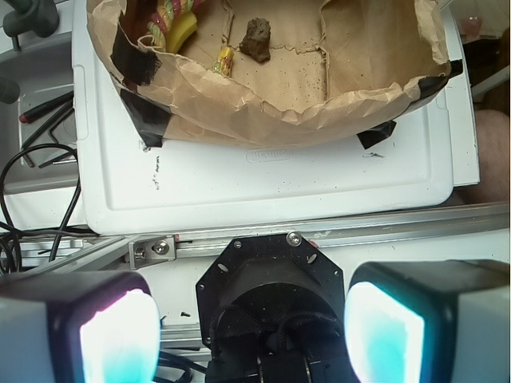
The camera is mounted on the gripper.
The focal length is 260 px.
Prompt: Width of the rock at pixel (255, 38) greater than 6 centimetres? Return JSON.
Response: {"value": false}

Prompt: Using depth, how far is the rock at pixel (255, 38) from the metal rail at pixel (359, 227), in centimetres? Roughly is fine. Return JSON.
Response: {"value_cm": 22}

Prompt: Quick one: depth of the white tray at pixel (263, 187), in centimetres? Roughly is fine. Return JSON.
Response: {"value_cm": 27}

